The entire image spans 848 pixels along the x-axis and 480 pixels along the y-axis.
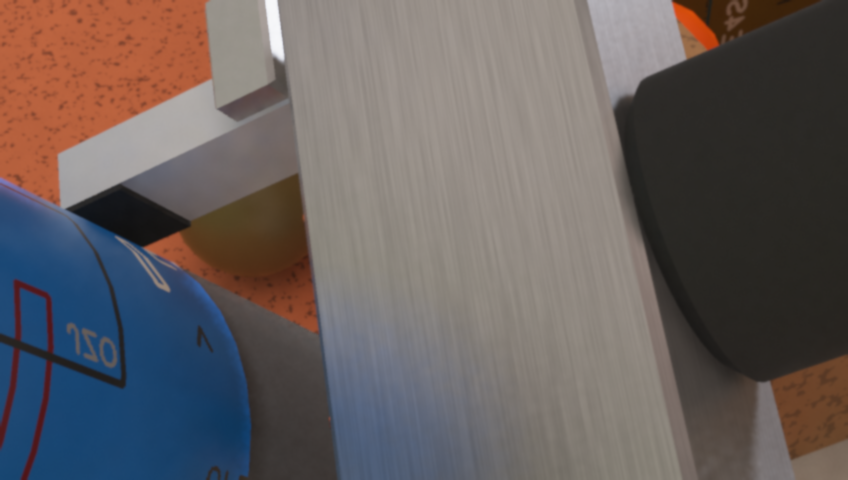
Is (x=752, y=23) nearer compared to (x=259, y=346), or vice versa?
(x=259, y=346)

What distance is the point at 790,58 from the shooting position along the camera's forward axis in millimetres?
220

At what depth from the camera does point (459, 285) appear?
23.6 centimetres

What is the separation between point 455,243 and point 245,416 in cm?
5.8

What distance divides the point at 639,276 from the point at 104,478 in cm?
8.5

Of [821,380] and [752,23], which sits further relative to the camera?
[752,23]

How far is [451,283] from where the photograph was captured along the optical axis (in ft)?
0.776

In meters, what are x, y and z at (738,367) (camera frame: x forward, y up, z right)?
(0.230, -0.018, 0.043)

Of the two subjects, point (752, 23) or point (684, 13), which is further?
point (752, 23)

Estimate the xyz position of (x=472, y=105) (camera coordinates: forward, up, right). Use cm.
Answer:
(24.5, 2.0, 0.7)

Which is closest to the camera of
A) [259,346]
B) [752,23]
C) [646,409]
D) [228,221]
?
[646,409]

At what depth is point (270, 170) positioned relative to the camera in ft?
0.987

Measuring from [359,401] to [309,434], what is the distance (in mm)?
55

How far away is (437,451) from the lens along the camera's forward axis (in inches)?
9.00

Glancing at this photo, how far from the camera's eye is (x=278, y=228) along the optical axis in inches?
22.28

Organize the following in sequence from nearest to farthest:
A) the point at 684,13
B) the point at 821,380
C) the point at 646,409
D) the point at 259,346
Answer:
the point at 646,409 → the point at 259,346 → the point at 821,380 → the point at 684,13

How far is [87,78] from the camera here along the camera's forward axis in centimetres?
68.4

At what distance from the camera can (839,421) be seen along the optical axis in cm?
53.6

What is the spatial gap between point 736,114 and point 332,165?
2.59 inches

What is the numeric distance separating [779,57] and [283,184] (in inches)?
14.01

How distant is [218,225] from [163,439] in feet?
1.022

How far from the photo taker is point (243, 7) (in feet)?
0.940

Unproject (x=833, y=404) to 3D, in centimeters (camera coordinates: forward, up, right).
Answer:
(52.8, -5.2, 13.0)
